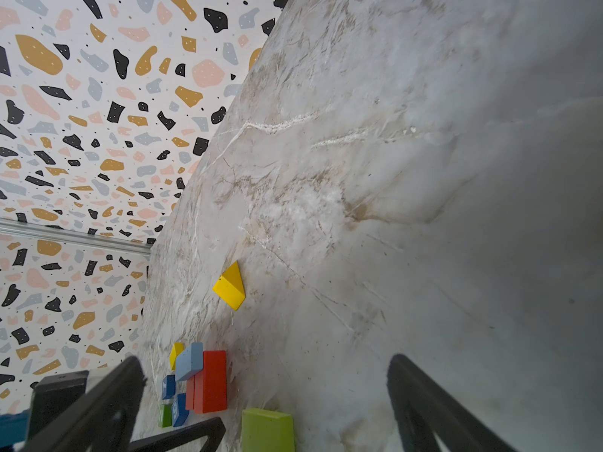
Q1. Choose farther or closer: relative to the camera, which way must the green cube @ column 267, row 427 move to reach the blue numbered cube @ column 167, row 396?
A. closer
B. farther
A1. B

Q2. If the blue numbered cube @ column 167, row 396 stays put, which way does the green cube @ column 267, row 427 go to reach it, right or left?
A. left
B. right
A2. A

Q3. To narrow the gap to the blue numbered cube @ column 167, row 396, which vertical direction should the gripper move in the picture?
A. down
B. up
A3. A

